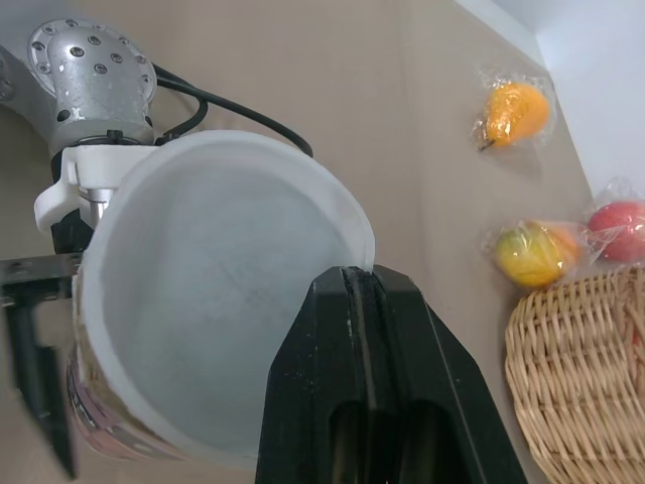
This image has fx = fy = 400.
Along the camera's viewing axis, the point at (x=224, y=387) is 9.7 centimeters out.
Of the point at (x=440, y=275) and the point at (x=197, y=359), the one sitting further away is the point at (x=440, y=275).
From where the picture was taken, the point at (x=204, y=218) is about 10.0 centimeters away.
A straight line from the point at (x=440, y=275) to the point at (x=539, y=354) would be 9.8 centimeters long.
Of the point at (x=54, y=374) and the point at (x=445, y=279), the one sitting further away is the point at (x=445, y=279).
